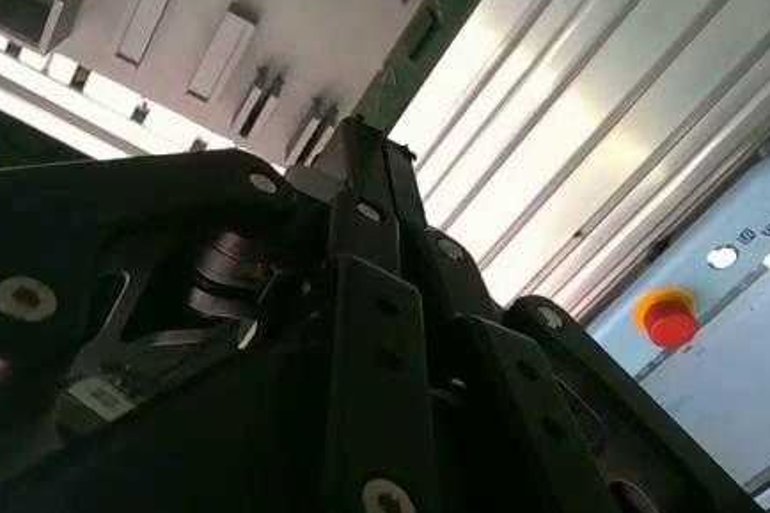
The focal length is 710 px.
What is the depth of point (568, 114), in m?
0.411
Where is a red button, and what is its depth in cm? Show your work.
Pixel: (669, 322)
Edges: (648, 335), (691, 313)
Size in pixels = √((691 - 648)² + (335 - 313)²) = 48 px
Actual size ≈ 2.8 cm
Distance = focal length × actual size / size in pixels = 710 × 2.8 / 48 = 41.4 cm
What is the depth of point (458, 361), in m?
0.103
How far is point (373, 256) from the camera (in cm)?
11.3
